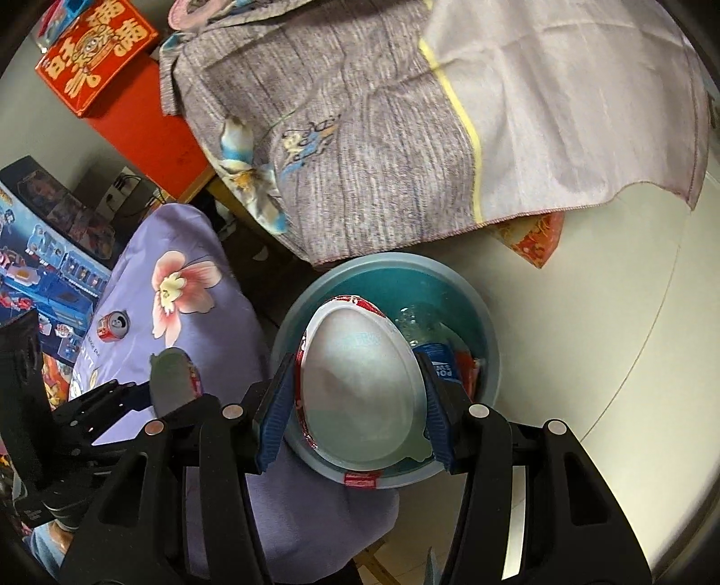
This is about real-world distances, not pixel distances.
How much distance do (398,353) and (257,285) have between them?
0.683 m

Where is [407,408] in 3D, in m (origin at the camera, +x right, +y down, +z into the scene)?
(0.020, 0.046, 0.099)

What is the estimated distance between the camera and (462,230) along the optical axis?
315mm

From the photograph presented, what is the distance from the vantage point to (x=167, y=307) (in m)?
0.311

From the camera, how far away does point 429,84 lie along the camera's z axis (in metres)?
0.281

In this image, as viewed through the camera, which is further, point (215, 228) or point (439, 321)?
point (215, 228)

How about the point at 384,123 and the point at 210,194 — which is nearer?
the point at 384,123

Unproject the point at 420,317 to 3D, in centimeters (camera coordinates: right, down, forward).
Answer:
(7.7, 3.3, 32.0)

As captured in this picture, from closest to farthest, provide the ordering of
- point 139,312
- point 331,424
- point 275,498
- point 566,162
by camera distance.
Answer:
point 331,424 → point 275,498 → point 566,162 → point 139,312

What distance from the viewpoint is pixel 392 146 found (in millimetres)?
295

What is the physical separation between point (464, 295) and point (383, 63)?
359 mm

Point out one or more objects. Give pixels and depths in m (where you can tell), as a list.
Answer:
- red can [113, 325]
- purple cloth [216, 324]: 0.290 m
- teal bin [488, 356]: 0.202 m

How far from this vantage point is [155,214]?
1.437 ft

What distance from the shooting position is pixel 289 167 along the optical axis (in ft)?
1.280

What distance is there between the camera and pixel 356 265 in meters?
0.298

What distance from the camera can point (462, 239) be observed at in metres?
0.759

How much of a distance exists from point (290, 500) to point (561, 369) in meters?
0.616

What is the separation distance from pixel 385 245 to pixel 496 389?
0.192 meters
